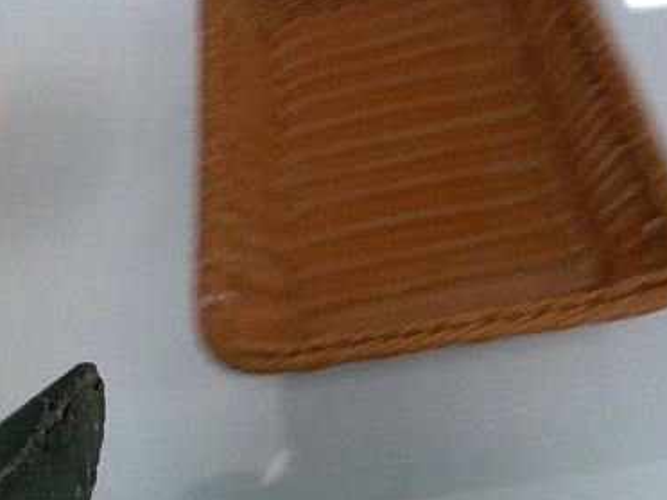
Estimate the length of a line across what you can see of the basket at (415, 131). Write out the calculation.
True span ≈ 24.2 cm
Edges: (200, 154), (632, 85)
Span in the image = √((632 − 200)² + (154 − 85)²) = 437 px
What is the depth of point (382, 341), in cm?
34.7
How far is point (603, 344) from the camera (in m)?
0.373
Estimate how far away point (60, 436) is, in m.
0.084
